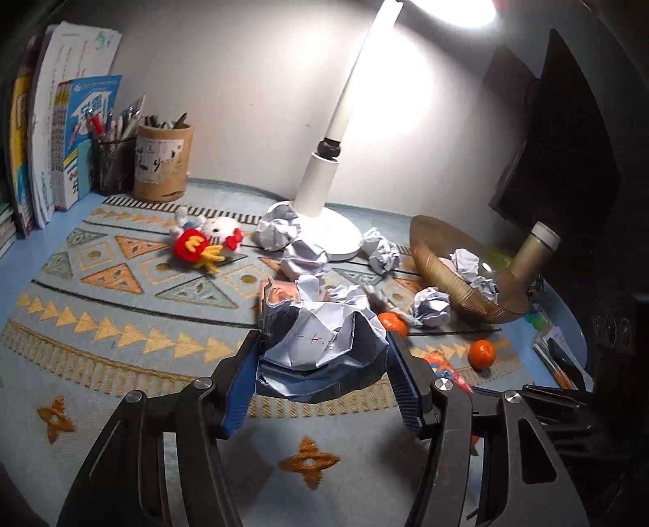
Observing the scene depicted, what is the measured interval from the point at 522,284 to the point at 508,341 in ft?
0.442

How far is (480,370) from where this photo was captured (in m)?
0.264

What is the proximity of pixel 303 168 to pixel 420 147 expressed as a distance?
0.239m

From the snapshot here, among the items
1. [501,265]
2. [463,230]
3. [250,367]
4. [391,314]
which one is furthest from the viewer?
[463,230]

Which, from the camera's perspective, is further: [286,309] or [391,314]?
[391,314]

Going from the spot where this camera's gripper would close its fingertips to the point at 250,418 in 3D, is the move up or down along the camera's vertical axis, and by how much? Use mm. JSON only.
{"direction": "down", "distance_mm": 73}

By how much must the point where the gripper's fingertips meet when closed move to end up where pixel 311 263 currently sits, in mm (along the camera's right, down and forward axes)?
(-11, -42, 136)

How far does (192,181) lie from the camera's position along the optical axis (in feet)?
1.301

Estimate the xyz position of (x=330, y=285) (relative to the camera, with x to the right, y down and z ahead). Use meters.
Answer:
(0.012, 0.019, 0.308)

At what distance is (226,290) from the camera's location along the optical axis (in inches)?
9.65

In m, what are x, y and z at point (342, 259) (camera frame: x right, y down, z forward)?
(0.029, -0.015, 0.353)

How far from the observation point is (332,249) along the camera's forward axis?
0.345m

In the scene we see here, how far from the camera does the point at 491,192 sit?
20.35 inches

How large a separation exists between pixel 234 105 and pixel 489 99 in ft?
1.740

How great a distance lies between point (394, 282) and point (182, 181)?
374 mm

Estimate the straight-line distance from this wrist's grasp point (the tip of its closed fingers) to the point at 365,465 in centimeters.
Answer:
12.0

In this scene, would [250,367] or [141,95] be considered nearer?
[250,367]

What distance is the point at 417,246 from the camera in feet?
1.126

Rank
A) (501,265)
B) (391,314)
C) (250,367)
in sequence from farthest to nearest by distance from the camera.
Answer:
(501,265) → (391,314) → (250,367)

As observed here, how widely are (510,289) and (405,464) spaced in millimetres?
409

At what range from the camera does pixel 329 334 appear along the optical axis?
98 mm

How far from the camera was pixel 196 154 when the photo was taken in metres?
0.370

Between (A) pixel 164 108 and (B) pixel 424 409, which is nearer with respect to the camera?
(B) pixel 424 409

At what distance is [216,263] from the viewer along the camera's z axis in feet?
0.890

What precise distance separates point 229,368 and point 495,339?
16.39 inches

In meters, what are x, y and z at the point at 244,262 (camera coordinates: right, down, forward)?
(-0.092, -0.010, 0.289)

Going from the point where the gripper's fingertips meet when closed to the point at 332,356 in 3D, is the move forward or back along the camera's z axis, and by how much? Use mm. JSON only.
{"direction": "back", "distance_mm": 35}
